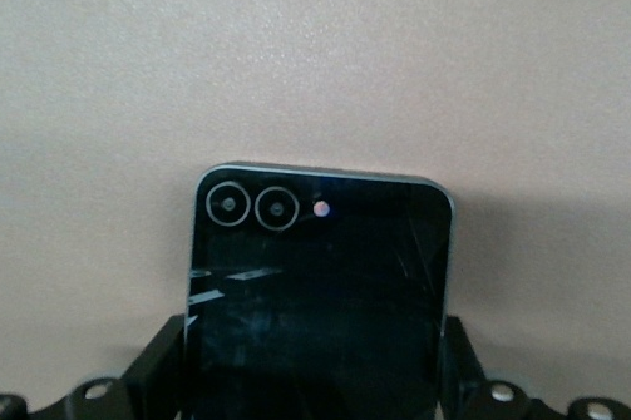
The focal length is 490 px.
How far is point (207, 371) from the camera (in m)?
0.135
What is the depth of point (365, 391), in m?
0.136
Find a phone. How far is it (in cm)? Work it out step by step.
Pixel: (315, 314)
Opposite edges: (188, 305), (443, 325)
Span in the image = √((443 - 188)² + (325 - 305)²) = 256 px
True span ≈ 7.2 cm
Distance from the camera = focal length · true span / span in the image = 490 · 7.2 / 256 = 13.8 cm
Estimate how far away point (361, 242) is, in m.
0.136
